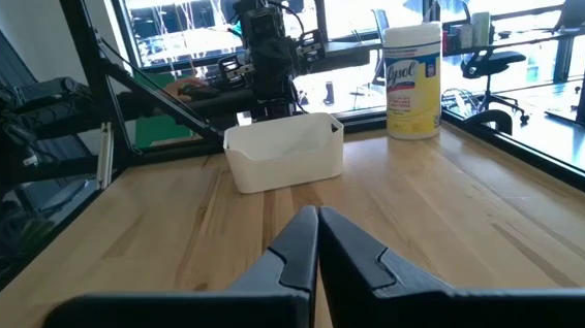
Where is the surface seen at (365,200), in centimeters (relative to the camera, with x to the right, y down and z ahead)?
(10.3, 5.2, 47.9)

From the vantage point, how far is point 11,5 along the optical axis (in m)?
2.737

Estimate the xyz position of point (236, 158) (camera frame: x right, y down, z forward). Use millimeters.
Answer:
(-87, -9, 520)

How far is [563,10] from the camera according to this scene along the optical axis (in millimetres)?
2497

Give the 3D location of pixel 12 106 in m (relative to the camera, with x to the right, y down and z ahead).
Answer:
(-0.616, -0.126, 0.724)

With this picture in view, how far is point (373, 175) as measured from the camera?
55.0 cm

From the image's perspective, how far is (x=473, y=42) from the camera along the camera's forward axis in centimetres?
220.9

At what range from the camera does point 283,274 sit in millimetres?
63

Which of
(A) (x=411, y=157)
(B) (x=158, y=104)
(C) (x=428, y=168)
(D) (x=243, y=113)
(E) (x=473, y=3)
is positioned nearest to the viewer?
(C) (x=428, y=168)

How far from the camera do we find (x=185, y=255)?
1.361 feet

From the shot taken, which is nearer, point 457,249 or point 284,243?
point 284,243

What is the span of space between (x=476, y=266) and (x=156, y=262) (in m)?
0.358

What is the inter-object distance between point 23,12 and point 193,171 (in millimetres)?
3219

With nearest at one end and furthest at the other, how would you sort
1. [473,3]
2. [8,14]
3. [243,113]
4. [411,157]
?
[411,157]
[243,113]
[8,14]
[473,3]

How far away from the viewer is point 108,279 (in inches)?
15.34

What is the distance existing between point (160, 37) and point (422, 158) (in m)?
3.617

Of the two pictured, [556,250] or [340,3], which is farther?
[340,3]

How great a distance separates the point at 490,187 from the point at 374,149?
0.755 ft

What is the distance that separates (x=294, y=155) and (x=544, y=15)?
12.867 ft

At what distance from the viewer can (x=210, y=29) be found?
3520mm

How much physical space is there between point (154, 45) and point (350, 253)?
3995 millimetres

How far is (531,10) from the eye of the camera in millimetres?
3330

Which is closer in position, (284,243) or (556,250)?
(284,243)
